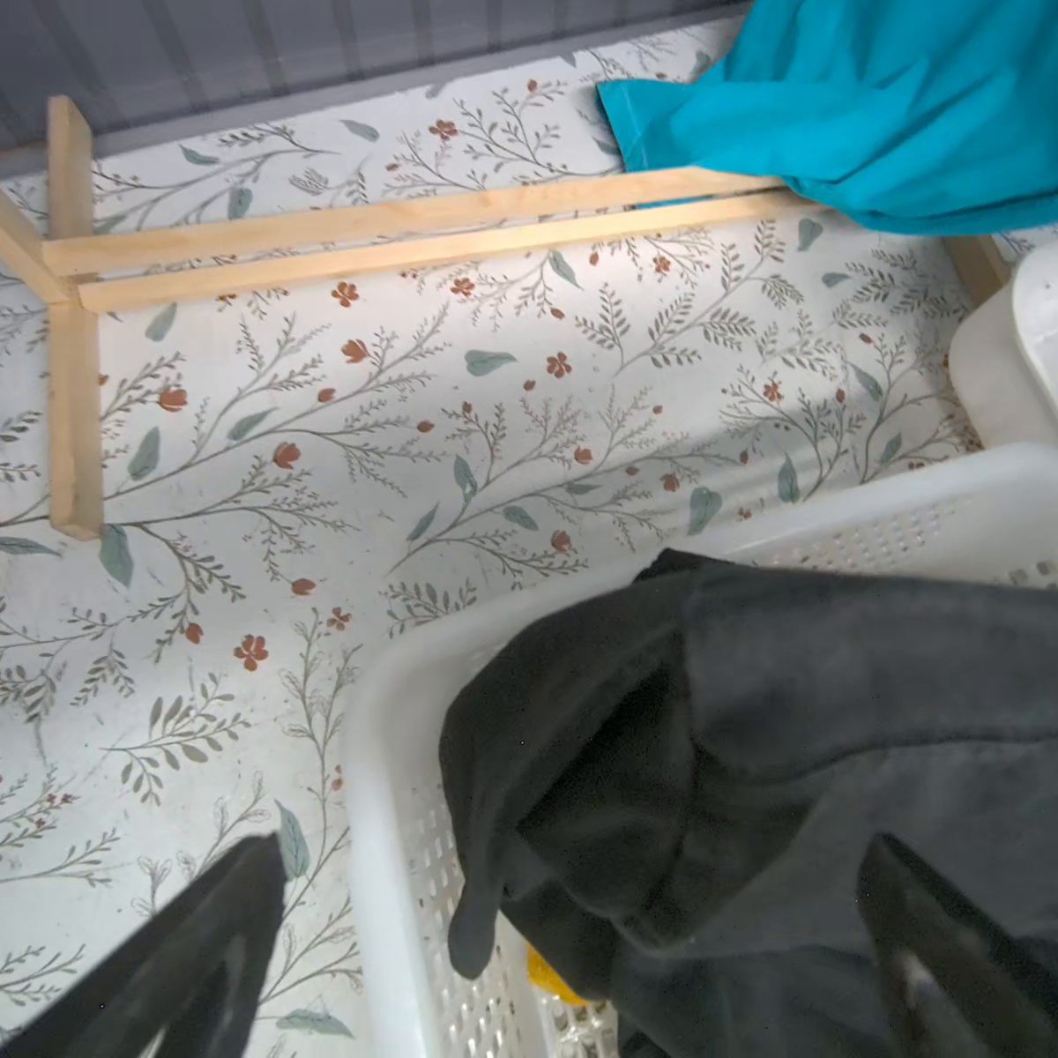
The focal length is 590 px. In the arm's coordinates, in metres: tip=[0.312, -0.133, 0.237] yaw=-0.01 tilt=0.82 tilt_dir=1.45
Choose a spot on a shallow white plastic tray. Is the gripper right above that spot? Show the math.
Shallow white plastic tray: pixel (1008, 516)
Spot straight below the gripper: (514, 792)
Gap right in the image ~ 0.234 m
Gap up in the image ~ 0.119 m
Image right, in the arm's axes = (cos(yaw), sin(yaw)) = (cos(-0.01), sin(-0.01)) = (1.000, -0.010)
Image up, in the arm's axes = (-sin(yaw), cos(yaw)) = (0.010, 1.000)
Move = gap right * image right + gap up * image up = 0.234 * (1.000, -0.010) + 0.119 * (0.010, 1.000) = (0.235, 0.117) m
New position = tip + move = (0.312, -0.133) + (0.235, 0.117) = (0.547, -0.016) m
Length of the move = sqrt(0.235**2 + 0.117**2) = 0.263 m
Lined up (within 0.02 m)? 0.263 >= 0.02, so no
